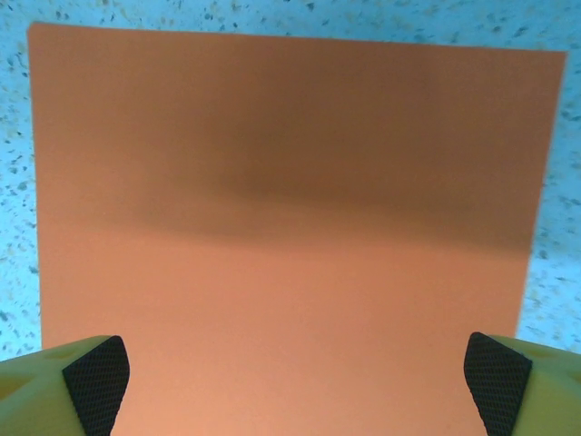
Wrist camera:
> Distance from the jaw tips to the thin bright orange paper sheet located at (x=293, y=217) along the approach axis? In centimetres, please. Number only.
5.6
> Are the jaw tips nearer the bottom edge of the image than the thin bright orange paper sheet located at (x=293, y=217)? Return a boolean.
True
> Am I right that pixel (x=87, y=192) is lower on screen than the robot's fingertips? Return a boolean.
False
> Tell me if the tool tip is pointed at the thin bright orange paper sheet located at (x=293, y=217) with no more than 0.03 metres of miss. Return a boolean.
True
